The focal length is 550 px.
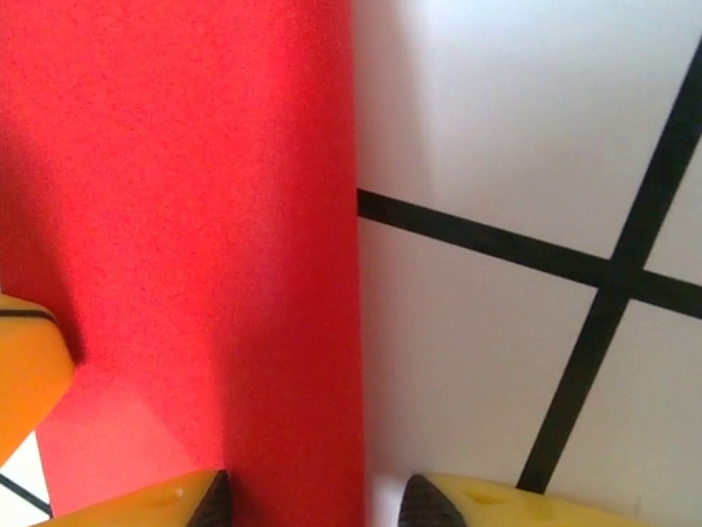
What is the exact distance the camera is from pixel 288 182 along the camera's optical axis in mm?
79

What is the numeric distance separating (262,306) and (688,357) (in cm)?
5.9

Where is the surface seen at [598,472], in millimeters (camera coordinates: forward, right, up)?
(77, 35, -30)

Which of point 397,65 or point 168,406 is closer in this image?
point 397,65

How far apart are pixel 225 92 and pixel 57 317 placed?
0.214 ft

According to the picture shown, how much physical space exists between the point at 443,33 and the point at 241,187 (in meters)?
0.036

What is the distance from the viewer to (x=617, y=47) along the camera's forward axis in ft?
0.215

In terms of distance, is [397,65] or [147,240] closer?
[397,65]

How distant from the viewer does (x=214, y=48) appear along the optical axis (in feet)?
0.262

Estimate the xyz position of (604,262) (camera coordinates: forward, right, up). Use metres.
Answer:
(0.071, 0.032, 0.000)

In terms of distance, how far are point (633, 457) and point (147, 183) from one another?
0.086 metres

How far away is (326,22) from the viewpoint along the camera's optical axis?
0.239ft

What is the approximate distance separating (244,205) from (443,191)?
3.0 cm

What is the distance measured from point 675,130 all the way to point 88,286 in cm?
10.0

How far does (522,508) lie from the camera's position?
7.3 cm

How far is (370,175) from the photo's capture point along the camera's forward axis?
80 mm

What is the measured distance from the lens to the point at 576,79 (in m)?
0.068

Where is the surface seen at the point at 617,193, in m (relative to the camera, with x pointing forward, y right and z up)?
(0.069, 0.032, 0.008)

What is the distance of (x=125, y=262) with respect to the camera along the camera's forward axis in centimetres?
9.9

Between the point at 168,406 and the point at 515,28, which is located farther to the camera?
the point at 168,406

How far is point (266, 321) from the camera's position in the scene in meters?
0.086
